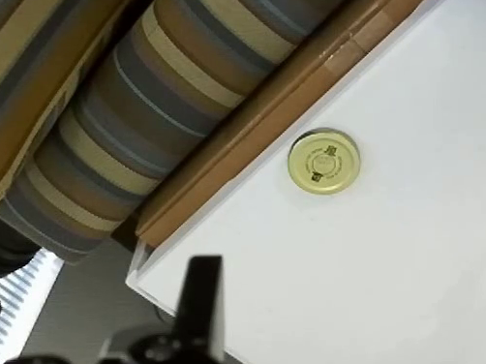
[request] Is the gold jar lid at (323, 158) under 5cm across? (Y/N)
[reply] N.
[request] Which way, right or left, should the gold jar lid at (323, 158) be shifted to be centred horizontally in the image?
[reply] Left.
